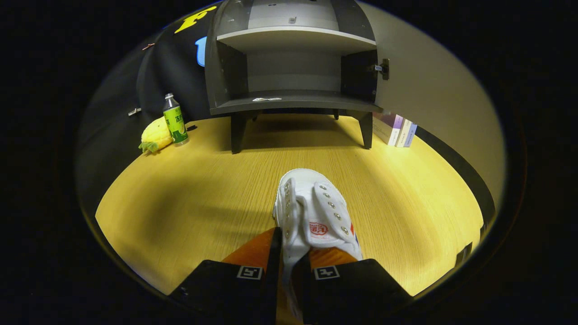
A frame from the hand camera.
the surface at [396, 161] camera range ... 0.296m
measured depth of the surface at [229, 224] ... 0.180m
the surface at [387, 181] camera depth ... 0.244m
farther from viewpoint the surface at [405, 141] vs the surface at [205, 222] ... the surface at [405, 141]
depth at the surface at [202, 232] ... 0.164m
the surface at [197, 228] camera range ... 0.168m
